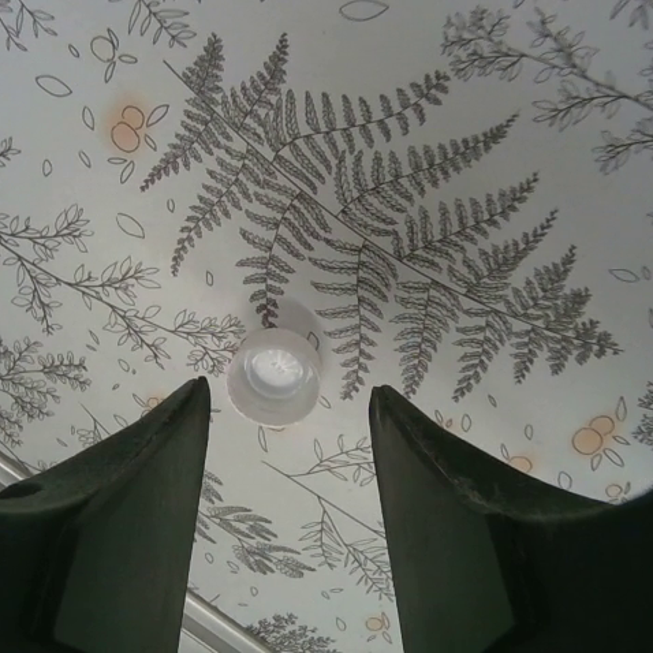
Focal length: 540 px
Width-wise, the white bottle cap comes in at 3.1 cm.
